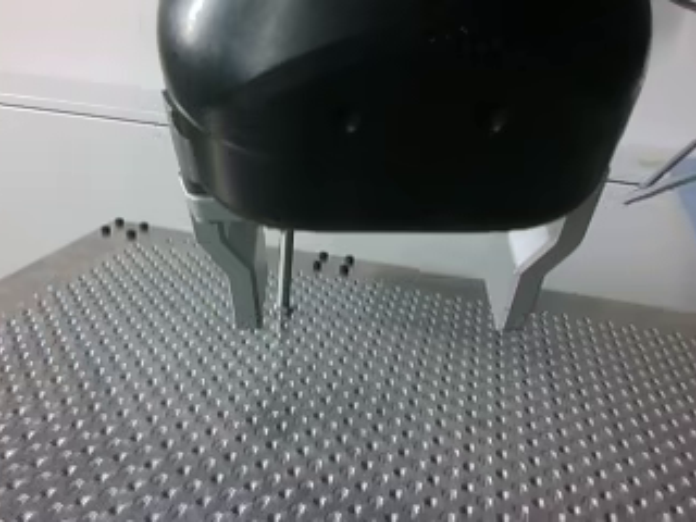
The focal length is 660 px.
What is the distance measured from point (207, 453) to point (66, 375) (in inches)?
5.25

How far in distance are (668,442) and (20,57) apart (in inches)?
55.53

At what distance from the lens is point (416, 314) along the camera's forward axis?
60.5 cm

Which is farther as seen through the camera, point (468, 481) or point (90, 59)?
point (90, 59)

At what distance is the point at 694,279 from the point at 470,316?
27.08 inches

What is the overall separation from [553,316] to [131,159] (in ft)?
2.884

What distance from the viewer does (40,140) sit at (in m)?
1.255

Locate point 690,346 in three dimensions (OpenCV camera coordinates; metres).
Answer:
(0.305, 0.077, 0.597)

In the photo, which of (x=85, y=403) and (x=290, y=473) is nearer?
(x=290, y=473)

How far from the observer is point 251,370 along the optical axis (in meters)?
0.483

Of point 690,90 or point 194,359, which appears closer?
point 194,359

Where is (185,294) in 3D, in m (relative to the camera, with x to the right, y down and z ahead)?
(-0.147, 0.031, 0.596)

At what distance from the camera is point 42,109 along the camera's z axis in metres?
1.235

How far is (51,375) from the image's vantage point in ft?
1.484

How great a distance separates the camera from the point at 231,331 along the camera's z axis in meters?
0.536

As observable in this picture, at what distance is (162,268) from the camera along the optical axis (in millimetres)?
645

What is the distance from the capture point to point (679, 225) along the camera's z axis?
110.1cm
